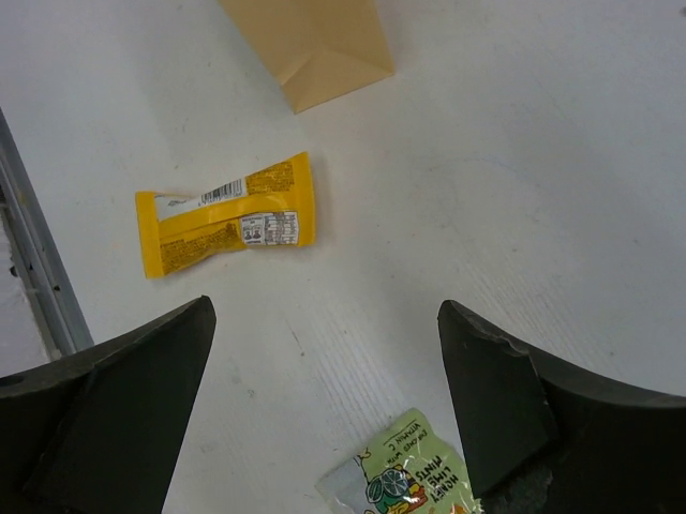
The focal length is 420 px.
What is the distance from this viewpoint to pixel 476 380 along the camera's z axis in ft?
0.36

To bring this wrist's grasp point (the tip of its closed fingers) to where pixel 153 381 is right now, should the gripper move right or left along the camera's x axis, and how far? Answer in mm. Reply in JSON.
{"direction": "left", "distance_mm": 40}

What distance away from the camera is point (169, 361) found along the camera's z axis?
0.370ft

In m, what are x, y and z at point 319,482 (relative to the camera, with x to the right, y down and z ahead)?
(-0.016, 0.147, 0.280)

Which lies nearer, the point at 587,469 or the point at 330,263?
the point at 587,469

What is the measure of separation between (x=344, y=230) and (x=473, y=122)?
0.375 feet

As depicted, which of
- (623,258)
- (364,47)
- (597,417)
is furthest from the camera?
(364,47)

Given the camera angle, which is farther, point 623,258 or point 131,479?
point 623,258

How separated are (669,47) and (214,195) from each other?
0.30 metres

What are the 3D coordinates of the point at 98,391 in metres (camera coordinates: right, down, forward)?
(-0.047, 0.024, 0.079)

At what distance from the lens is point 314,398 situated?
0.29 m

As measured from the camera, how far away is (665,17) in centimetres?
26.0

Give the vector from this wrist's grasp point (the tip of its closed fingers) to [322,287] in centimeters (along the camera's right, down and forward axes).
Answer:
(-0.9, 0.0, 14.8)

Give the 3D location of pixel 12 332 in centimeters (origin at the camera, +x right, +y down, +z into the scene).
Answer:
(-28.8, 6.0, 36.1)

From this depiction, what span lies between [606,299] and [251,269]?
0.24 metres

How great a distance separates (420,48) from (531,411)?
287 millimetres

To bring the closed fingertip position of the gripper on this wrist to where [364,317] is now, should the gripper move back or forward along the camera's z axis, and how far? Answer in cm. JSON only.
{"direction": "forward", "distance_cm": 13.8}

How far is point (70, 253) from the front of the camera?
1.177 feet

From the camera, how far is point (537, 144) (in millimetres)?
271

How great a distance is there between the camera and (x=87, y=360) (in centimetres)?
8.8

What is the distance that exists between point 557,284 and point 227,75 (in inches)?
11.51

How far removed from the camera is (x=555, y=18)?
0.910 feet

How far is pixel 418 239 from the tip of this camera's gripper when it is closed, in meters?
0.15

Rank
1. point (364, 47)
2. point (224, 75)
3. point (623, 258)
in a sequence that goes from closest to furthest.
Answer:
point (623, 258)
point (364, 47)
point (224, 75)

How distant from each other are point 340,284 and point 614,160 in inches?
7.54

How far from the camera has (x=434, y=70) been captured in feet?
0.97

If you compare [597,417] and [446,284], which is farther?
[446,284]
